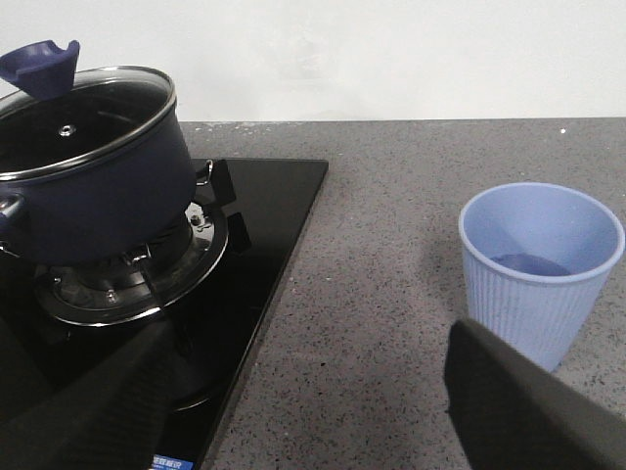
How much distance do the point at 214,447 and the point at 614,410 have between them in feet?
0.800

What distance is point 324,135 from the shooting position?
0.594 m

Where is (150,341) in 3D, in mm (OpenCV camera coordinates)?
(-33, 25, 101)

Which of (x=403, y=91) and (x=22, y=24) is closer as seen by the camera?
(x=403, y=91)

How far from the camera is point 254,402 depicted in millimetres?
328

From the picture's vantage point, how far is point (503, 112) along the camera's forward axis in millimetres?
560

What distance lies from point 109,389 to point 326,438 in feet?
0.810

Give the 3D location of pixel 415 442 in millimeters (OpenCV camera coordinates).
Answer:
(64, 132, 293)

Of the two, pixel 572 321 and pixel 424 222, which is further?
pixel 424 222

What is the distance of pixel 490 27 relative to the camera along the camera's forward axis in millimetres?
502

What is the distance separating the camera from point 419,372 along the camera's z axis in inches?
12.91

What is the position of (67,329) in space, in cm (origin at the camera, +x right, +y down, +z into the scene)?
(-19.7, 8.6, 39.6)

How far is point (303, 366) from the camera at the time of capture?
0.345 m

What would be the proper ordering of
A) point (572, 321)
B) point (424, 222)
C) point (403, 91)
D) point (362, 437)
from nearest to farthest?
point (572, 321) → point (362, 437) → point (424, 222) → point (403, 91)

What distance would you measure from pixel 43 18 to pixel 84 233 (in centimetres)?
43.7

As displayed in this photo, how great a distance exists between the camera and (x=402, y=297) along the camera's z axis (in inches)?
15.00

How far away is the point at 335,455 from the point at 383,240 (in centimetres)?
19.6

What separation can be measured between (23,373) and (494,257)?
0.352 metres

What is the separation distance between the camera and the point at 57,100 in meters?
0.359

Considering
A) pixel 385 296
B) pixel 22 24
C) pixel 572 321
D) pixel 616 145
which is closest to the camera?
pixel 572 321

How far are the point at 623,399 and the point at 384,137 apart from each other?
1.181ft

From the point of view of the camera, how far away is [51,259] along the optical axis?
351mm
